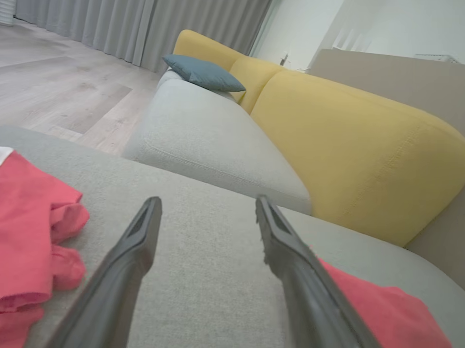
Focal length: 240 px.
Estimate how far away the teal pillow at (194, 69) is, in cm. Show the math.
Physical size ≈ 63.2 cm
Endpoints: (163, 57), (245, 89)
Size in the image = sqrt((245 - 163)^2 + (89 - 57)^2) = 88 px
Depth = focal length * physical size / size in the image = 240 * 63.2 / 88 = 172.4 cm
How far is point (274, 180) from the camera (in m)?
0.68
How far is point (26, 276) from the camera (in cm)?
14.1
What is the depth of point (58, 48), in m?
2.42
